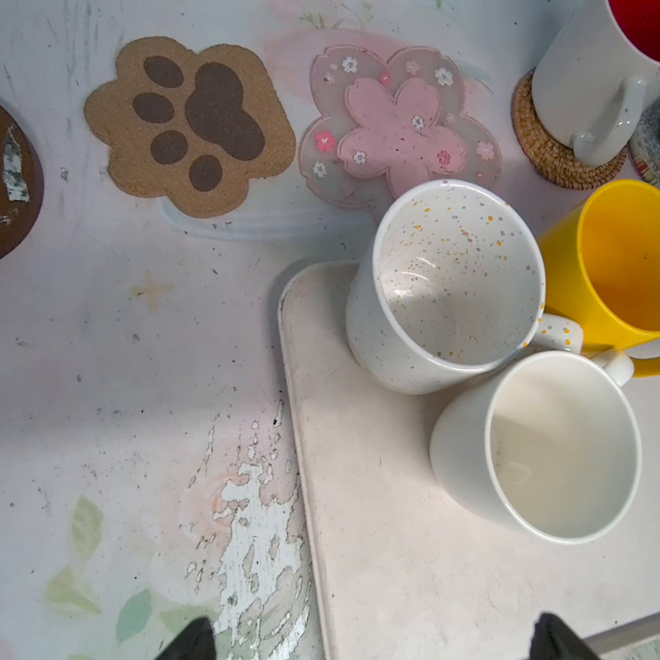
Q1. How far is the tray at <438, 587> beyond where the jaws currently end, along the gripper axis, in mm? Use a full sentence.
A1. Moving straight along its axis, the tool tip reaches the level of the tray at <438, 587> after 120 mm.

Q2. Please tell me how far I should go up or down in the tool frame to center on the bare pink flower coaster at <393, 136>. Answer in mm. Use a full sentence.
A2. The gripper's vertical error to the bare pink flower coaster at <393, 136>, expressed in its own frame, is 101 mm up.

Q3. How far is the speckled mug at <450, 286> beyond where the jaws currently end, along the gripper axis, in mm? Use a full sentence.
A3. Moving straight along its axis, the tool tip reaches the level of the speckled mug at <450, 286> after 213 mm.

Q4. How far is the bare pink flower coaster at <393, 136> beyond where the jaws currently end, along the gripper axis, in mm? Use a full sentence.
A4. Moving straight along its axis, the tool tip reaches the level of the bare pink flower coaster at <393, 136> after 287 mm.

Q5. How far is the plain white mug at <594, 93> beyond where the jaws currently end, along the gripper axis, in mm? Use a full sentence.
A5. Moving straight along its axis, the tool tip reaches the level of the plain white mug at <594, 93> after 276 mm.

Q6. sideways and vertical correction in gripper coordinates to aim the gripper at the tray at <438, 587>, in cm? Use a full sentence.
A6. The alignment correction needed for the tray at <438, 587> in the gripper's own frame is 4.1 cm to the right and 14.2 cm down.

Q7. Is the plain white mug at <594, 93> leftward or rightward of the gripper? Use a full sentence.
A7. The side of the gripper that the plain white mug at <594, 93> is on is the right.

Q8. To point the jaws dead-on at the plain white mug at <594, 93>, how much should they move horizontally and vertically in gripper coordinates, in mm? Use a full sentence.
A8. To line the gripper up with the plain white mug at <594, 93> in its own frame, it should move 152 mm to the right and 125 mm up.

